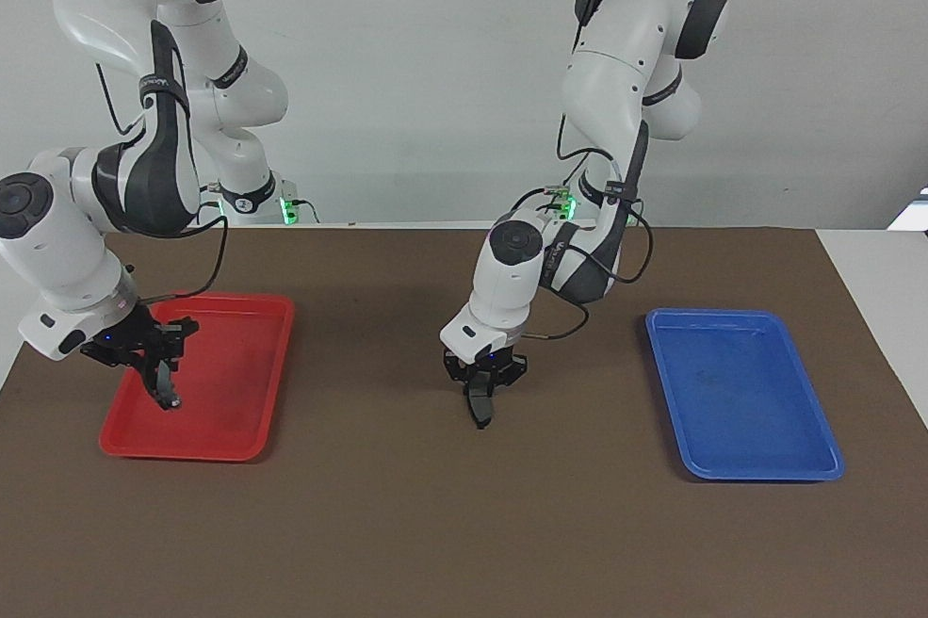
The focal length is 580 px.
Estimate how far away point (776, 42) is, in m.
1.592
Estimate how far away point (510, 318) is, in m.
0.799
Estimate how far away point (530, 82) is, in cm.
164.6
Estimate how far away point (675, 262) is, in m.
1.199
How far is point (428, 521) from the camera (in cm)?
87.8
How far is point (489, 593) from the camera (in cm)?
81.9
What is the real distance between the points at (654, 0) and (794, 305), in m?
0.699
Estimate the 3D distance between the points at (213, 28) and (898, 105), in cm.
196.9
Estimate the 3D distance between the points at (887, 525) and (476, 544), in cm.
64.0
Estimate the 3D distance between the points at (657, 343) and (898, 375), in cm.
44.4
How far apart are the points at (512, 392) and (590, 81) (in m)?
0.506
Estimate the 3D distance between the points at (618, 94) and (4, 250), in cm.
72.1
